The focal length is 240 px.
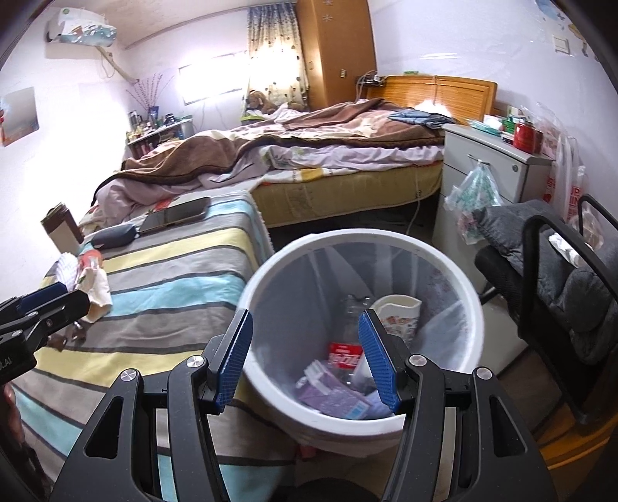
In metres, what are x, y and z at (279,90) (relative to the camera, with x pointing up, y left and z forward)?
(1.974, 0.274, 2.337)

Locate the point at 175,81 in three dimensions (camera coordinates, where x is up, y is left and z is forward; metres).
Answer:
(2.107, 1.530, 1.981)

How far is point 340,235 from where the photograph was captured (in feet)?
0.987

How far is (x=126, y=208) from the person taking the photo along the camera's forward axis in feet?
2.449

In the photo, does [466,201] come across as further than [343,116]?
No

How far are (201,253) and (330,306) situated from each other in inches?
7.65

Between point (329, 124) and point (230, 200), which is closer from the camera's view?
point (230, 200)

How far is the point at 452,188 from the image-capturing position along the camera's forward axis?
0.785 meters

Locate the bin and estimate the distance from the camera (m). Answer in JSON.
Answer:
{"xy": [467, 304], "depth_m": 0.191}

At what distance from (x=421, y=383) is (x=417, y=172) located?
0.953 meters

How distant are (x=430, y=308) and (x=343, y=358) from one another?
12.7cm

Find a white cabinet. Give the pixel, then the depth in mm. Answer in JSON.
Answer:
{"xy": [461, 150], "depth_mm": 662}

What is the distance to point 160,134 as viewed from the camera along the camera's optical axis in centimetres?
209.1

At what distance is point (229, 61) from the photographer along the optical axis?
1.999m

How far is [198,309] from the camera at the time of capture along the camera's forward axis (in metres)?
0.230

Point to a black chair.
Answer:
(559,278)

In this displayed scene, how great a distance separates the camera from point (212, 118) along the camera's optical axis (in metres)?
2.407

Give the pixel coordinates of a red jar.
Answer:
[526,135]

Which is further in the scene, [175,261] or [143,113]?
[143,113]

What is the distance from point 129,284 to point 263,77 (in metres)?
2.878

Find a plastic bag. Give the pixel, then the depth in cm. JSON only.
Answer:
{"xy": [473, 192], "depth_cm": 62.7}

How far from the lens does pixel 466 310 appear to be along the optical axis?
0.626 feet
